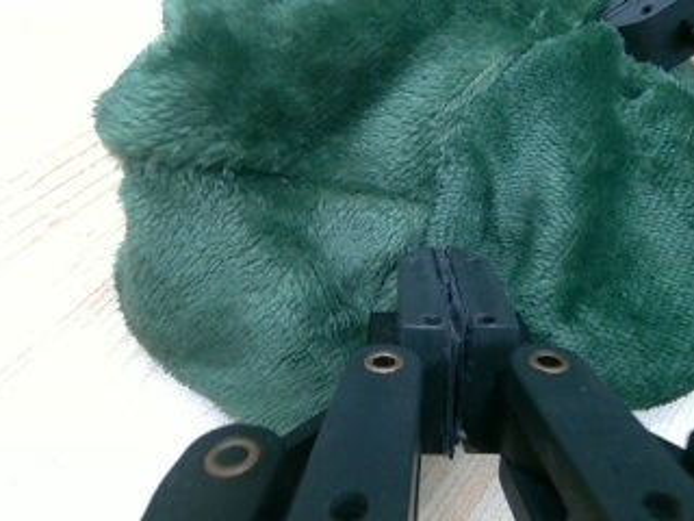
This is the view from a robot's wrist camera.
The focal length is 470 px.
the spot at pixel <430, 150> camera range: 9.8 cm
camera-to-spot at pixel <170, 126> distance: 8.6 cm
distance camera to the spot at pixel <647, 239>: 8.5 cm
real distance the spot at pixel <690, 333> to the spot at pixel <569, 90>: 5.4 cm
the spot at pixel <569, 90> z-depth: 9.4 cm
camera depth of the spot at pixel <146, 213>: 8.9 cm
